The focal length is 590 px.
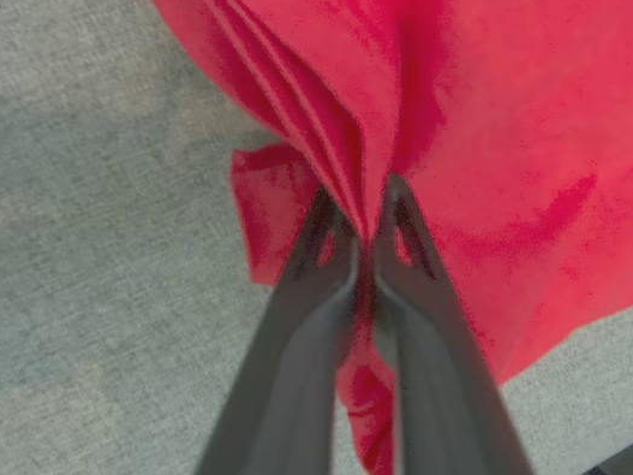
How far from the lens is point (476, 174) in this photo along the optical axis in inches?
5.63

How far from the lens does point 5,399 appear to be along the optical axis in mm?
152

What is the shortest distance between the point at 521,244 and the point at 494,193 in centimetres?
1.7

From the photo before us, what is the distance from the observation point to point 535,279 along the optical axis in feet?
0.511

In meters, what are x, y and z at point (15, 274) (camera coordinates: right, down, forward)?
(-0.069, 0.008, 0.139)

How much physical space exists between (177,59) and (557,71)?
3.58 inches

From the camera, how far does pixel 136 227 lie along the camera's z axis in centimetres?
14.1

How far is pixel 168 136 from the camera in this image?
5.27 inches

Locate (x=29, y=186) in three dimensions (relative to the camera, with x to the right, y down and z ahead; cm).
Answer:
(-6.3, -1.1, 13.1)

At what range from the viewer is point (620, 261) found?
0.162m

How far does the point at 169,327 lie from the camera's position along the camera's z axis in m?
0.155

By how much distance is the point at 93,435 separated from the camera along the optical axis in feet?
0.536

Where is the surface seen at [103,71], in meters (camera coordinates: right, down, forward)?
(-0.046, -0.036, 0.125)

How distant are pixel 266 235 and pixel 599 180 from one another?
9.0cm

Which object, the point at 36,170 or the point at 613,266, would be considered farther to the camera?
the point at 613,266

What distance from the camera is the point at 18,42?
11.9 cm

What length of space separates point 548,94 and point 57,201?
4.67 inches

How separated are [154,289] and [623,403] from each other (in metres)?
0.182

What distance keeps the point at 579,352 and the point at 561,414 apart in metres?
0.029
